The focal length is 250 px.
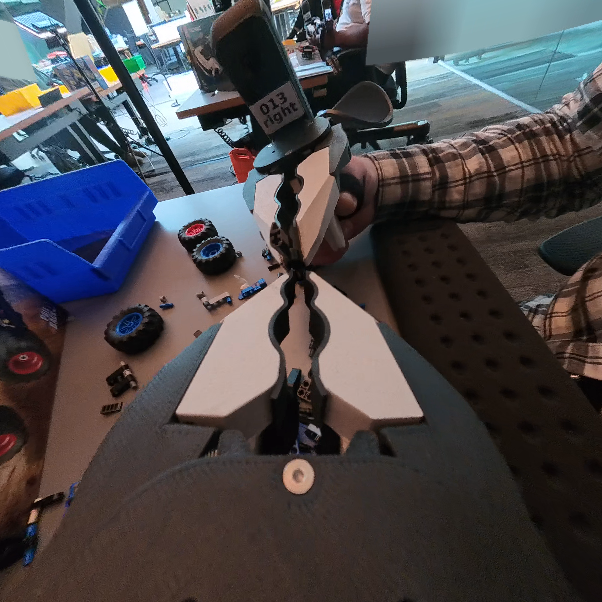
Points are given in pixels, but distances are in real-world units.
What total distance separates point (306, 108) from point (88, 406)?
0.352 m

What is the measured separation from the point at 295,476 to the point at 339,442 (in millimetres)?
152

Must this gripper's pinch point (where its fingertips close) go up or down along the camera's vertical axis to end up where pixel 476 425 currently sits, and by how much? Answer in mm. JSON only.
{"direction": "down", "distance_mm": 46}

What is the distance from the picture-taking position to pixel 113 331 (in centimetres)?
27.9

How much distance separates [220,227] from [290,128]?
225 millimetres

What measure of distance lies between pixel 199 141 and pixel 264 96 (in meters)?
3.544

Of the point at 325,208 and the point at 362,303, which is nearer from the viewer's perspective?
the point at 325,208

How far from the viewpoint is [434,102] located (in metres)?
2.391

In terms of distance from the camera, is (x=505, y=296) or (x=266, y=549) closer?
(x=266, y=549)

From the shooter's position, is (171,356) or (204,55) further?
(204,55)

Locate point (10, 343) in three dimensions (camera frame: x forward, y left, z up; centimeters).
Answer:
(25.1, 28.9, -4.3)

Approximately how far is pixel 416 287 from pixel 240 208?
1.081 ft

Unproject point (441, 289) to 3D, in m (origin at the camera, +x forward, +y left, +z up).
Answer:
(0.232, -0.129, 0.011)

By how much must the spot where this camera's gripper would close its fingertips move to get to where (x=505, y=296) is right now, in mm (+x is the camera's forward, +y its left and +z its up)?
(68, -177, -11)

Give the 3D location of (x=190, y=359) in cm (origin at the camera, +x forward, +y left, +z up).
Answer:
(8.0, 3.5, -1.8)

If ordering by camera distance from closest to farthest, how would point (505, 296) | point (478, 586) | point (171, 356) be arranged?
point (478, 586)
point (505, 296)
point (171, 356)

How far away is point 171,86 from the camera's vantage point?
4345 mm

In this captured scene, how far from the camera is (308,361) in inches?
9.35

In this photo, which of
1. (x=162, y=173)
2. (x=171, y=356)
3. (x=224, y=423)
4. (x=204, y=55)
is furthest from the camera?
(x=162, y=173)

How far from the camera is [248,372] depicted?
2.97 inches

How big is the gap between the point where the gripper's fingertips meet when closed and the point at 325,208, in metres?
0.045

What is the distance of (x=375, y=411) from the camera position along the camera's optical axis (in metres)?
0.065

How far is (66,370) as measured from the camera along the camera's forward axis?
0.289 metres

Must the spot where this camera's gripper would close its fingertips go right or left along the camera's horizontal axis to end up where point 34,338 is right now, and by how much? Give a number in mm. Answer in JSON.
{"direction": "left", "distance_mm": 294}

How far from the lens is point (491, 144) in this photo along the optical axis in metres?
0.270

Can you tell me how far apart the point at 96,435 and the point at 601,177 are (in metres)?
0.550

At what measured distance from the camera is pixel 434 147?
0.280 meters
